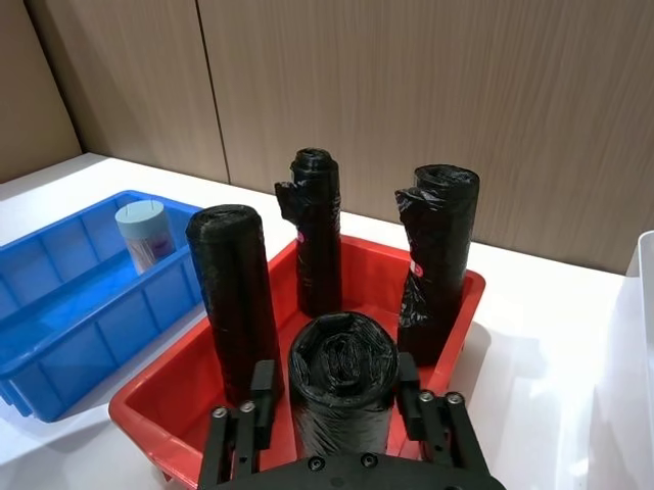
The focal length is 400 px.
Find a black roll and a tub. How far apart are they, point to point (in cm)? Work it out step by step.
Black roll: at (343, 380), depth ≈ 14.3 cm
Tub: at (142, 234), depth ≈ 41.1 cm
Difference in the image plane ≈ 20.3 cm
Depth difference = 41.1 - 14.3 = 26.8 cm
Total distance = √(difference in the image plane² + depth difference²) = √(20.3² + 26.8²) = 33.6 cm
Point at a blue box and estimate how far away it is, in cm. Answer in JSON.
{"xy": [62, 306], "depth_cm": 42.1}
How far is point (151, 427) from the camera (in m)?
0.227
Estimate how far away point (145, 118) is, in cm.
69.3
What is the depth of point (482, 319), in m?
0.392
